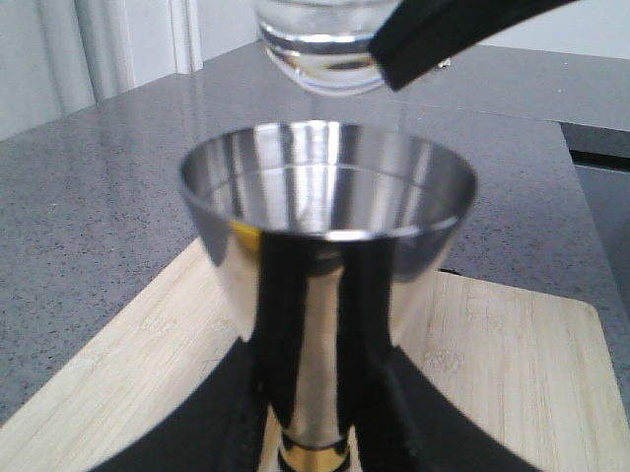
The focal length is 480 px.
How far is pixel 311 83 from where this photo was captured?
0.425ft

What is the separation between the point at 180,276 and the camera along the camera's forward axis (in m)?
0.324

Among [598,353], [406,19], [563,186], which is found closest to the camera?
[406,19]

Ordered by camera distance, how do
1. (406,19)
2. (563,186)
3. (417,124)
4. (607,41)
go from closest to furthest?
(406,19) → (563,186) → (417,124) → (607,41)

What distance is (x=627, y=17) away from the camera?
1117 mm

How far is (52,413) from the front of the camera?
231 millimetres

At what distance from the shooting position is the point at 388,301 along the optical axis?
0.068m

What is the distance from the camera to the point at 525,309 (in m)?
0.314

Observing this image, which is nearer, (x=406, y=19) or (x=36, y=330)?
(x=406, y=19)

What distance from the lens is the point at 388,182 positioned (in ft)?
0.311

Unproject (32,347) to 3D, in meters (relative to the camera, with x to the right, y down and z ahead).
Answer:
(-0.165, 0.065, 0.289)

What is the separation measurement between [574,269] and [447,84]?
0.581m

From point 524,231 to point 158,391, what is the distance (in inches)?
13.22

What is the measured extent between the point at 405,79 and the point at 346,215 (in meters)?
0.031

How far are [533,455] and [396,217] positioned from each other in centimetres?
18.7

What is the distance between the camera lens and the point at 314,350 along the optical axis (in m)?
0.075

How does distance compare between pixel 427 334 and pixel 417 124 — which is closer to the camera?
pixel 427 334

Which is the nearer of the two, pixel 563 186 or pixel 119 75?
pixel 563 186

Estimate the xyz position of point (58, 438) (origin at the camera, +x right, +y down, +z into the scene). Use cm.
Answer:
(-11.3, 8.9, 22.0)

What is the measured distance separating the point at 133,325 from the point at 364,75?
0.710 feet

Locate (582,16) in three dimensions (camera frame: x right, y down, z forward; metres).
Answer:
(0.634, -0.522, 1.144)

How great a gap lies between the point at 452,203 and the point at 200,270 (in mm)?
270

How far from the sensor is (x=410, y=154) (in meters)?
0.091
